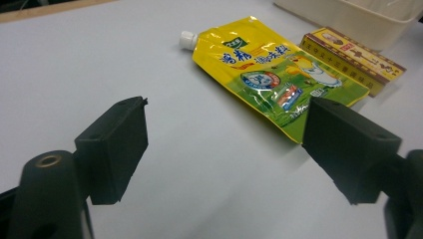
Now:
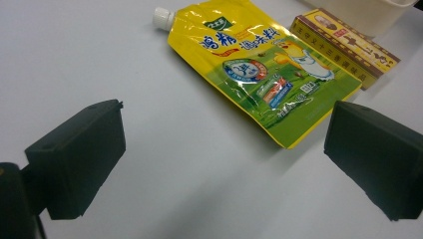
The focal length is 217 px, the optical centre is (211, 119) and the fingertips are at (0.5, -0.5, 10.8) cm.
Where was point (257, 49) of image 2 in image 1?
[271, 63]
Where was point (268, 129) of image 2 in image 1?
[283, 128]
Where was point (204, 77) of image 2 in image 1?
[224, 86]
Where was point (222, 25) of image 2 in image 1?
[239, 44]
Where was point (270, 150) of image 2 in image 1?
[286, 148]
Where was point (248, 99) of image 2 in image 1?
[264, 103]
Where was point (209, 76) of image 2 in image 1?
[228, 85]
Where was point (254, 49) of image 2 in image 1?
[268, 63]
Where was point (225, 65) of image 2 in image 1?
[242, 76]
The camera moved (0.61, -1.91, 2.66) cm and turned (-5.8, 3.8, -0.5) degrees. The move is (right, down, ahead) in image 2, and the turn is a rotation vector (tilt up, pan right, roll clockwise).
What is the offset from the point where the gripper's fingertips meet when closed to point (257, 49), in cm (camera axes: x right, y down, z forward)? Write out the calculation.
Same point in image 1: (271, 63)
Lens distortion: small
With the camera's turn undone = (271, 63) rotated by (5.8, -3.8, 0.5) degrees = (258, 40)
Shift in y = 40 − 49 = -9 px, too small to triangulate
Depth ≈ 23.5 cm
Right of the camera ≈ 5.1 cm
Down from the camera ≈ -7.7 cm
Offset = (right, down, depth) − fingertips = (5.1, -7.7, 23.5) − (0.5, -0.5, 10.8) = (4.6, -7.2, 12.7) cm
Would the fingertips close on that exact spot? no
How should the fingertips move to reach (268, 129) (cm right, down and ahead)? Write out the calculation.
Same point in image 1: (283, 128)
Lens distortion: small
With the camera's turn undone = (283, 128) rotated by (5.8, -3.8, 0.5) degrees = (267, 107)
Shift in y = 107 − 129 = -22 px
Pixels from centre = 107 − 119 = -12 px
Depth = (focal length × move down − pixels from centre × move ahead) / shift = (217 × (-1.91) − (-12) × 2.66) / (-22) = (-414.47 − (-31.92)) / (-22) = -382.55 / (-22) = 17.4 cm
Right of the camera = (x − centre x) × depth / focal length = (268 − 211) × 17.4 / 217 = 4.6 cm
Down from the camera = (y − centre y) × depth / focal length = (129 − 119) × 17.4 / 217 = 0.8 cm
Offset = (right, down, depth) − fingertips = (4.6, 0.8, 17.4) − (0.5, -0.5, 10.8) = (4.1, 1.3, 6.6) cm
Would the fingertips close on that exact spot? no
